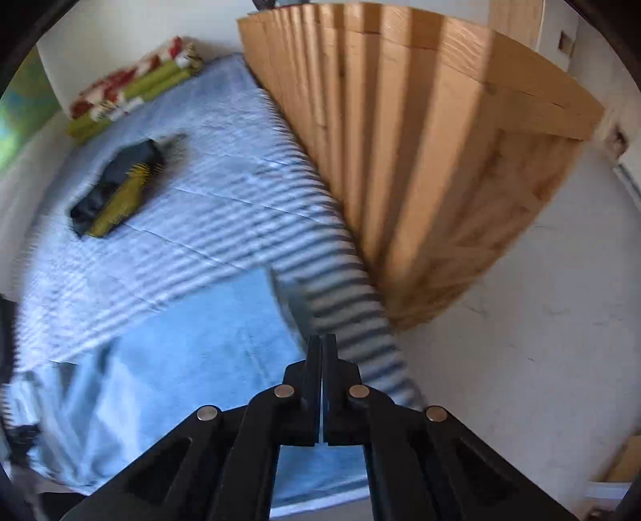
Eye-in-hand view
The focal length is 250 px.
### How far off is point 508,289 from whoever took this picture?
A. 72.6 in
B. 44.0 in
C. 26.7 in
C

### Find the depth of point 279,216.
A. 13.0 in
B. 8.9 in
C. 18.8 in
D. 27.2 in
A

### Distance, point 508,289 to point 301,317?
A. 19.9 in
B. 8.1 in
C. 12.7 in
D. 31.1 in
D

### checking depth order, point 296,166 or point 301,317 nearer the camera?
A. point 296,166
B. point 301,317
B

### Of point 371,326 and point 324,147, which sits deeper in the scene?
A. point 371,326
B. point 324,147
B

